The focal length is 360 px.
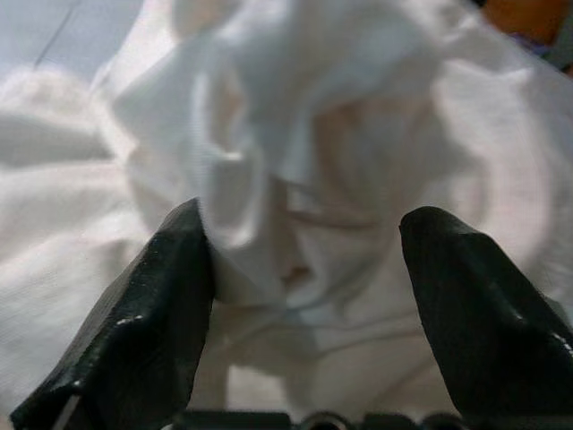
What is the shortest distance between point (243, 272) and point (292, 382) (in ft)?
0.13

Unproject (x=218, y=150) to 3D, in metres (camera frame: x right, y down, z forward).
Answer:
(-0.013, -0.012, 0.071)

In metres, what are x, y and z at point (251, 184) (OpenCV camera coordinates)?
(-0.007, -0.005, 0.074)

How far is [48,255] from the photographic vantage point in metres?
0.09

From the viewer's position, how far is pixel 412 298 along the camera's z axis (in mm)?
101

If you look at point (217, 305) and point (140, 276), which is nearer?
point (140, 276)

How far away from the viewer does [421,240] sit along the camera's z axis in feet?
0.28

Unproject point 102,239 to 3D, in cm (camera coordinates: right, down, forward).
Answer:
(-5.1, 0.8, 10.1)

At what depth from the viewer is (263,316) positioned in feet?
0.32

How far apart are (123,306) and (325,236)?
0.05 meters

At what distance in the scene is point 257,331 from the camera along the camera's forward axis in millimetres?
98

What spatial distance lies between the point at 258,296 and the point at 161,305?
1.32 inches

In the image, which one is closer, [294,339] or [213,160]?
[213,160]

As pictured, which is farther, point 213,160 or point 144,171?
point 144,171

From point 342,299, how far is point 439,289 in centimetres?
2.9

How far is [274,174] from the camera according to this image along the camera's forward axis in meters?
0.07

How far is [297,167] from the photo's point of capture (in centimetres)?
7.6

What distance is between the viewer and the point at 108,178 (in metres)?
0.12

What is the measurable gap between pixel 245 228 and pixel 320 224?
0.85 inches

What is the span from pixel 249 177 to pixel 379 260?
0.05 meters

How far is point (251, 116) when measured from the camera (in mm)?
70
